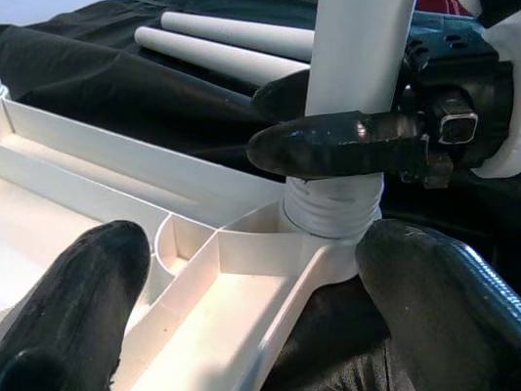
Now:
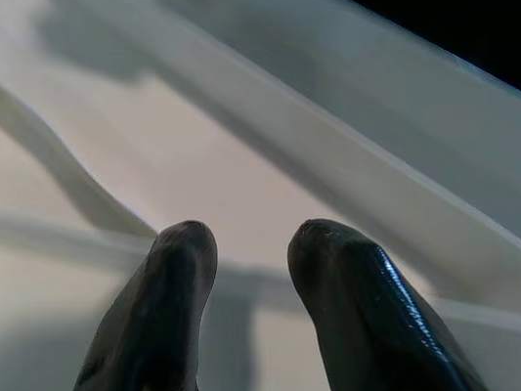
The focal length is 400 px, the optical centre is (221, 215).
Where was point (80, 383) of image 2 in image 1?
on the gripper
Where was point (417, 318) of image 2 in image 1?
on the gripper
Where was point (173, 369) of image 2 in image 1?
on the gripper
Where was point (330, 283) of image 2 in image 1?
on the gripper
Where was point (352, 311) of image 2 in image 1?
on the gripper
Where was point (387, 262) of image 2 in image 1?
on the gripper
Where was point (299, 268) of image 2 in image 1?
on the gripper
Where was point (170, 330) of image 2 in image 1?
on the gripper
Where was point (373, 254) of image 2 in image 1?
on the gripper
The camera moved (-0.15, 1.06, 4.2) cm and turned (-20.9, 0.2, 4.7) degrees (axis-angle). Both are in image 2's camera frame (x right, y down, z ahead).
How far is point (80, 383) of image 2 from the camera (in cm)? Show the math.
Same point in image 1: it moves with the camera, so can't triangulate
Depth ≈ 6.2 cm
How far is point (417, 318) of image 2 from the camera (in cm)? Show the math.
Same point in image 1: it moves with the camera, so can't triangulate
Depth ≈ 6.2 cm
